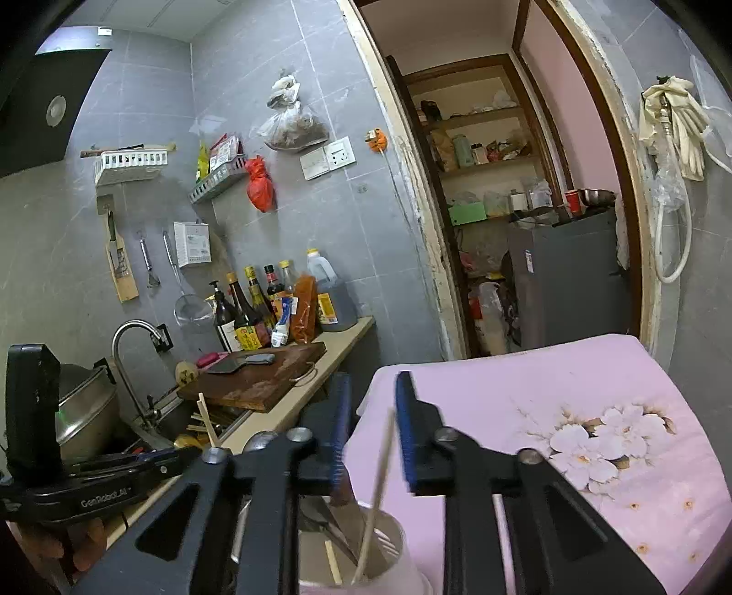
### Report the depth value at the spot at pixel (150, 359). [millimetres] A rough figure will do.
Approx. 653 millimeters

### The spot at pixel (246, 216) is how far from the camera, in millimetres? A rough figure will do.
Approx. 906 millimeters

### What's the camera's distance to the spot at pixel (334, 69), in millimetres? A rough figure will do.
Approx. 629 millimeters

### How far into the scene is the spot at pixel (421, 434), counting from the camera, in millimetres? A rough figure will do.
Approx. 81 millimeters

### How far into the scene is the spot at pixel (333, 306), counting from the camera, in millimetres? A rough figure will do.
Approx. 794 millimeters

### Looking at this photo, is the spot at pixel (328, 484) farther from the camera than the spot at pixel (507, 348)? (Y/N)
N

